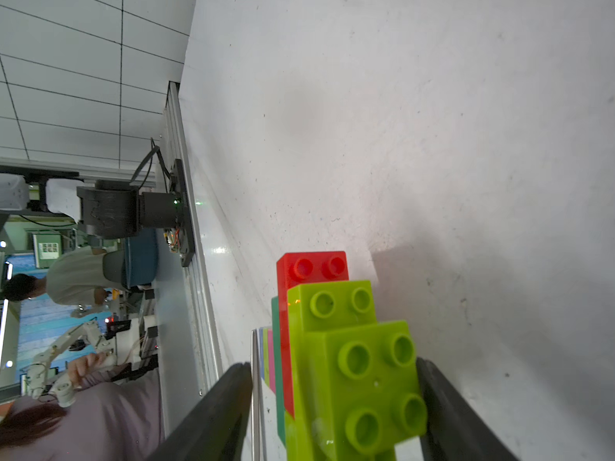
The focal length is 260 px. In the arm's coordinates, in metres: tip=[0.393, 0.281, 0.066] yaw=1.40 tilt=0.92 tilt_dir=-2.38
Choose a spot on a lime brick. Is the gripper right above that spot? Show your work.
Lime brick: pixel (371, 378)
Going straight down, the gripper lands at: (331, 376)
Offset right in the image ≈ 0.023 m
Offset up in the image ≈ 0.010 m
Image right, in the arm's axes = (cos(yaw), sin(yaw)) = (cos(1.40), sin(1.40)) = (0.170, 0.985)
Image up, in the arm's axes = (-sin(yaw), cos(yaw)) = (-0.985, 0.170)
Move = offset right × image right + offset up × image up = 0.023 × (0.170, 0.985) + 0.010 × (-0.985, 0.170) = (-0.006, 0.024) m
Goal = tip + move = (0.393, 0.281) + (-0.006, 0.024) = (0.387, 0.305) m
Distance to move = √((-0.006)² + 0.024²) = 0.025 m
Lined up (within 0.02 m)? 0.025 ≥ 0.02, so no
